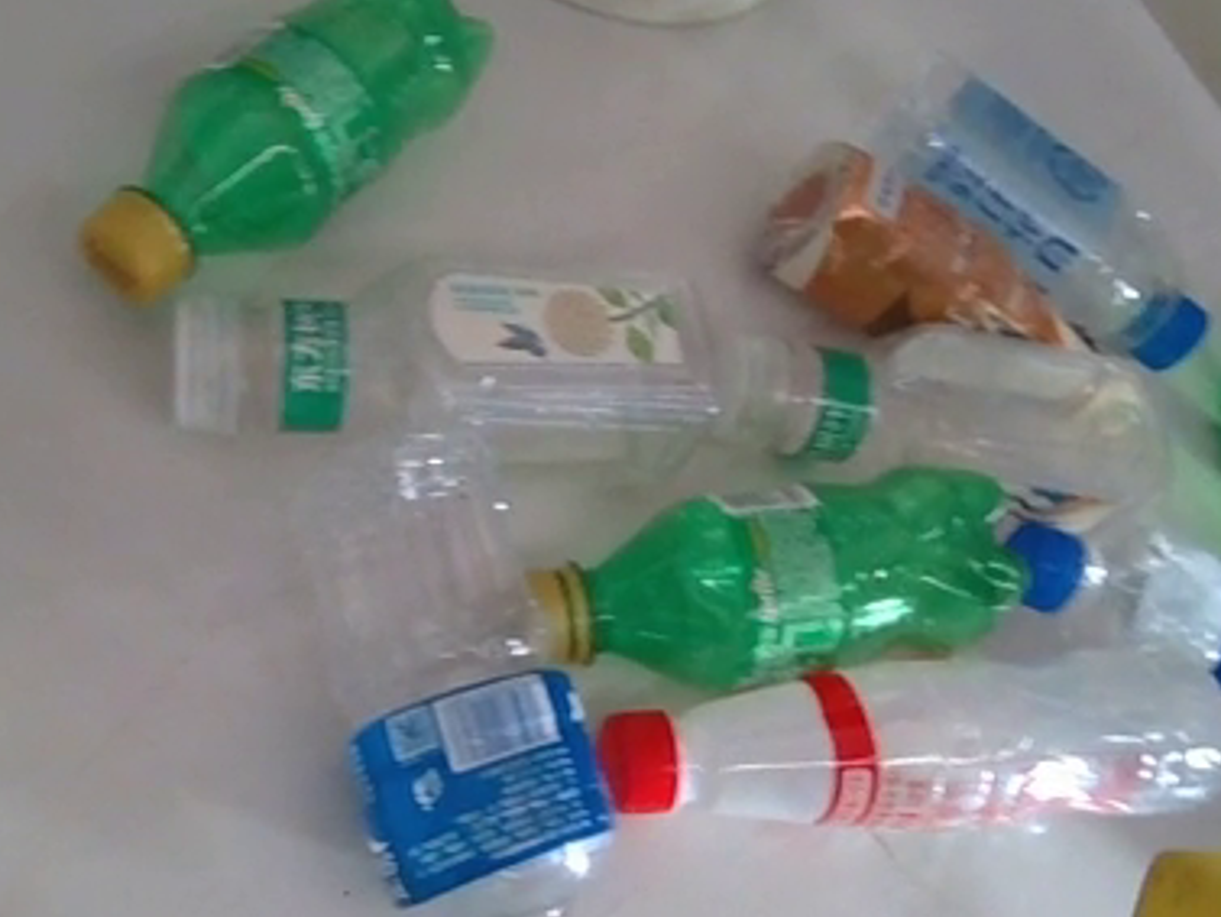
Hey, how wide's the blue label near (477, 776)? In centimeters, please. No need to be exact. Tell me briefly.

The estimated width of the blue label near (477, 776) is 6 cm.

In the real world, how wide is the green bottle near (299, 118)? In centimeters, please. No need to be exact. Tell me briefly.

To grasp the green bottle near (299, 118), the gripper must open about 5 cm.

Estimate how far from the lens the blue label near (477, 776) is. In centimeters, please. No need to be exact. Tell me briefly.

From where the picture was taken, the blue label near (477, 776) is about 31 cm away.

